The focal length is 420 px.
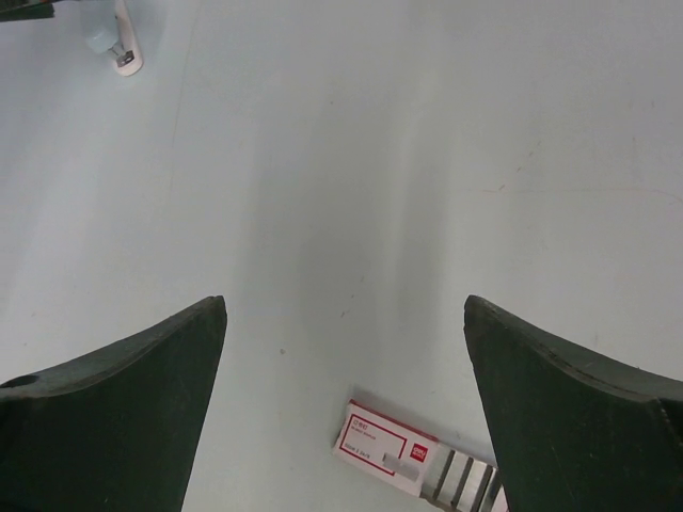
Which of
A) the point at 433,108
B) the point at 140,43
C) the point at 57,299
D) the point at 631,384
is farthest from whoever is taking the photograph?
the point at 140,43

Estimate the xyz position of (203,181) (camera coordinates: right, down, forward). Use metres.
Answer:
(-0.132, -0.063, 0.387)

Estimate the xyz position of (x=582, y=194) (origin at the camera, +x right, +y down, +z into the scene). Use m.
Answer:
(0.178, -0.041, 0.310)

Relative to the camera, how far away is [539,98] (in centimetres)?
33.4

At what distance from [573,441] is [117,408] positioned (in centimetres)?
8.7

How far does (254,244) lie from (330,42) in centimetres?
20.4

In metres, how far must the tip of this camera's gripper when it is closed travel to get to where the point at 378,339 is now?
0.178

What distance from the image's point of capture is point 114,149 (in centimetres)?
42.1

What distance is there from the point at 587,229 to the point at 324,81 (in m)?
0.254

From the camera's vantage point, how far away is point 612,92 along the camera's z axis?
322mm

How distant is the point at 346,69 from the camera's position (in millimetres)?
380

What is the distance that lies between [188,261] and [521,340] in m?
0.328

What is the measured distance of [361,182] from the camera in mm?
350

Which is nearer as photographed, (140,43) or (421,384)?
(421,384)

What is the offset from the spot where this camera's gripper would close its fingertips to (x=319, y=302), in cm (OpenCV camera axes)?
(-1.9, 2.6, 18.5)

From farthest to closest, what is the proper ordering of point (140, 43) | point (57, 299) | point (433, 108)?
point (140, 43)
point (57, 299)
point (433, 108)

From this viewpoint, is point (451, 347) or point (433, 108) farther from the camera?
point (433, 108)

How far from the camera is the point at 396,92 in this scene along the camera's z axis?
0.363m

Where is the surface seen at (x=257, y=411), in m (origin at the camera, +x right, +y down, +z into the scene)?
(-0.069, 0.129, 0.327)

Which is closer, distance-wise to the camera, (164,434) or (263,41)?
(164,434)

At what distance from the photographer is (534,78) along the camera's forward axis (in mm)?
339

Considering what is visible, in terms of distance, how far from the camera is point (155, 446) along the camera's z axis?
0.312 feet

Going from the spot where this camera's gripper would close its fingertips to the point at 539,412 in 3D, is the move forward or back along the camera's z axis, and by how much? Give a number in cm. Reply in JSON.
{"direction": "back", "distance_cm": 6.0}

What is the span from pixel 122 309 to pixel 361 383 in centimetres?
22.9

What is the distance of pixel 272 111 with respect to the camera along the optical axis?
1.273ft

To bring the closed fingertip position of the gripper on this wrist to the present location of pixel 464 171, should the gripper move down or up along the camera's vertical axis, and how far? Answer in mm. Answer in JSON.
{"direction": "up", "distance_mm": 79}

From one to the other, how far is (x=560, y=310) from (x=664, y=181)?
12.2cm
